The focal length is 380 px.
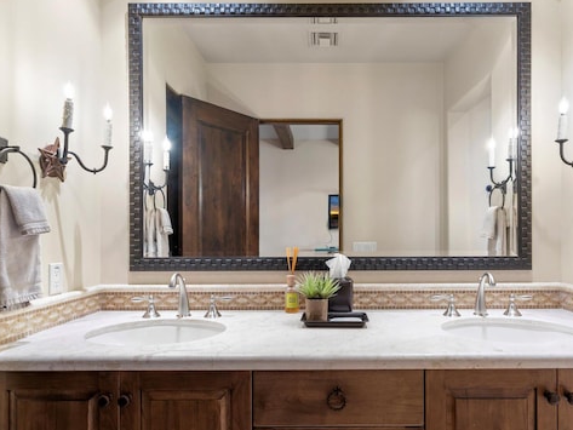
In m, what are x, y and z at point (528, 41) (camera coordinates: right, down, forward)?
(1.12, -0.80, 1.68)

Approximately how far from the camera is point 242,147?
179cm

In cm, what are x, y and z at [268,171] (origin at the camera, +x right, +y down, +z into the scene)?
(-8, -20, 177)

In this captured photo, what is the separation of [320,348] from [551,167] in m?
1.38

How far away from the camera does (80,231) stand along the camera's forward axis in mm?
1700

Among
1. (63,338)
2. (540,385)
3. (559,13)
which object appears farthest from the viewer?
(559,13)

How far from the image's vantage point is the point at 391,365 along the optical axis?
1051 mm

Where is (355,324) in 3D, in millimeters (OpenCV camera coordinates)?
(260, 407, 1372)

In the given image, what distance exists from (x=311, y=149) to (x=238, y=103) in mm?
400

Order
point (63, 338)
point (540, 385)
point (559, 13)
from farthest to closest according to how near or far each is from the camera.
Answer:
point (559, 13) > point (63, 338) > point (540, 385)

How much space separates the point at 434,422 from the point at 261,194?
1141mm

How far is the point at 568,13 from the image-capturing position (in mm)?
1631

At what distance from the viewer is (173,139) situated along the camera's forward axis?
1.83 metres

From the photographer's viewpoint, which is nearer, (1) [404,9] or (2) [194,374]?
(2) [194,374]

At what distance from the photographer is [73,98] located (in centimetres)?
162

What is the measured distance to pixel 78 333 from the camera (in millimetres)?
1395

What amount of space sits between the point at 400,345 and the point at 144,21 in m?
1.79

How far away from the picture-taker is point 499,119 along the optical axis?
169 centimetres

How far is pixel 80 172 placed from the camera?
1710 mm

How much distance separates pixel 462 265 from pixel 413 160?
1.75 feet

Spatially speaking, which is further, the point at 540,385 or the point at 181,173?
the point at 181,173

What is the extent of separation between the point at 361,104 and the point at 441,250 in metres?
0.77

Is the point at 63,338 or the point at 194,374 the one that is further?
the point at 63,338
